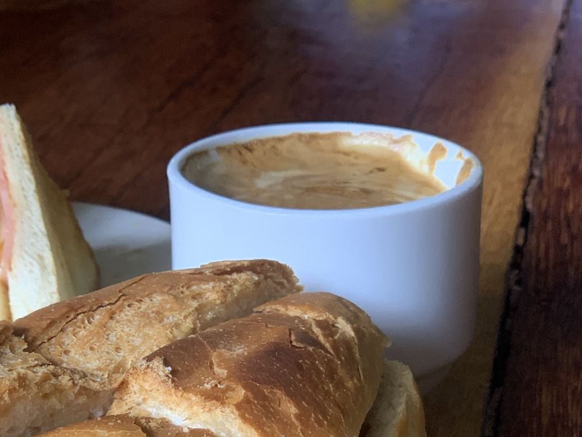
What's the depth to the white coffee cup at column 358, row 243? The white coffee cup at column 358, row 243 is at a depth of 50.6 cm.
